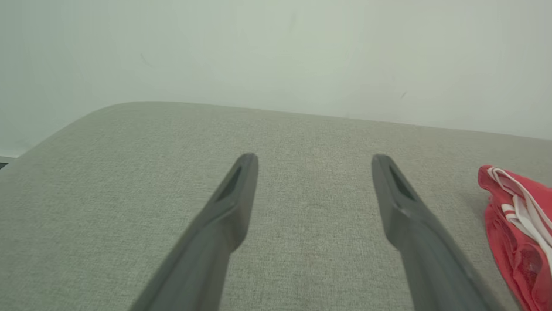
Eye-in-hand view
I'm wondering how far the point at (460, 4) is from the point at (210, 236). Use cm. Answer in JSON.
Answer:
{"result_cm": 67.0}
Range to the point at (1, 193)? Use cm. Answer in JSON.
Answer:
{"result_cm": 29.6}
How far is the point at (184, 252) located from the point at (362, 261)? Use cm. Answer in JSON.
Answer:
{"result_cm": 18.7}
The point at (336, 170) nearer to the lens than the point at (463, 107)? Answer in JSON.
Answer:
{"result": true}
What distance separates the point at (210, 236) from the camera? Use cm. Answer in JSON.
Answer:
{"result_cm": 7.8}
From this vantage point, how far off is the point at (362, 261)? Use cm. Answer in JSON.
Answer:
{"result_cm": 22.3}
